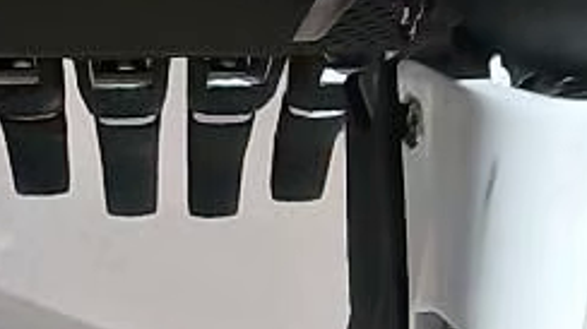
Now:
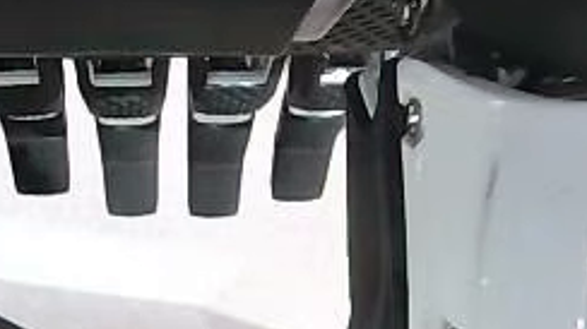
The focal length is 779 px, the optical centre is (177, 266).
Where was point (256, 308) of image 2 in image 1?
[25, 283]
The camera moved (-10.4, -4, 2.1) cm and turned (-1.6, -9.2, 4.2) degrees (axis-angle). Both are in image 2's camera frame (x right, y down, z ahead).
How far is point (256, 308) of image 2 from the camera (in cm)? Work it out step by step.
Same point in image 1: (25, 283)
Lens distortion: small
Without the rotation = (25, 283) rotated by (1.6, 9.2, -4.2) degrees = (153, 267)
Parallax in x = 153 - 256 = -103 px
Pixels from centre = 153 - 177 = -24 px
Depth = (focal length * move right - pixels from centre * move ahead) / parallax = (779 * (-10.4) - (-24) * 2.1) / (-103) = (-8101.6 - (-50.4)) / (-103) = -8051.2 / (-103) = 78.2 cm
